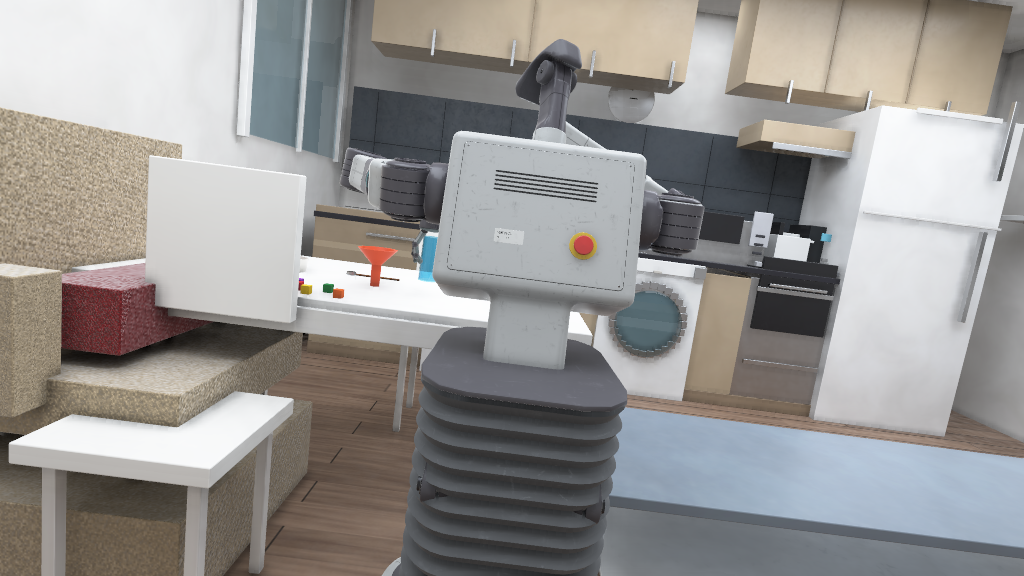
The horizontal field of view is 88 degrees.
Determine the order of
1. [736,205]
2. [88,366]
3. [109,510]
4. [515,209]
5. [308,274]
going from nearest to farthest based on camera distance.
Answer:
1. [515,209]
2. [109,510]
3. [88,366]
4. [308,274]
5. [736,205]

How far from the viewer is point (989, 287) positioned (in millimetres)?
3905

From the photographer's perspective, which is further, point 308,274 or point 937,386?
point 937,386

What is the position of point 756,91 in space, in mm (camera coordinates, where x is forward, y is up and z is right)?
(3539, 1303, 1622)

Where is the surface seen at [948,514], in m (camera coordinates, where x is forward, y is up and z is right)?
(1.357, -0.576, 1.110)

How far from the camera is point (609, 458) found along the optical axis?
0.769m

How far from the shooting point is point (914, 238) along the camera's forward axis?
323.5cm

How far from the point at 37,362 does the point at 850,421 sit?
3957 mm

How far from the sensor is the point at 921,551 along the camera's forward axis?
5.554 ft

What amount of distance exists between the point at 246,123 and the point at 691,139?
285.6cm

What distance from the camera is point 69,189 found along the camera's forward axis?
1391 mm

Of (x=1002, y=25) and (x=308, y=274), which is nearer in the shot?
(x=308, y=274)

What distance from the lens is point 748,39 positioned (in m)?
3.407

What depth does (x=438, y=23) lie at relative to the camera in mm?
3342

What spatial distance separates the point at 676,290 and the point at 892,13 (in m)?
2.172

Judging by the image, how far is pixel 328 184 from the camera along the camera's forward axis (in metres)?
3.924

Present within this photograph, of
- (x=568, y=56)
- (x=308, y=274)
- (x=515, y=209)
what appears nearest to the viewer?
(x=515, y=209)

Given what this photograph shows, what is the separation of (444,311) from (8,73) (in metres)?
1.332

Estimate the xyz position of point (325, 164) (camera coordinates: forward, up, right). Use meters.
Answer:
(3.814, 0.883, -1.333)

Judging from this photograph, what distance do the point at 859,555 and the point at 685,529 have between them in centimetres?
52.9

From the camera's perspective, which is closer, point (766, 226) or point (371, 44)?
point (766, 226)

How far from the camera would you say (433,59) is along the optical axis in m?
3.604

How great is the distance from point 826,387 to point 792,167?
1.562 meters
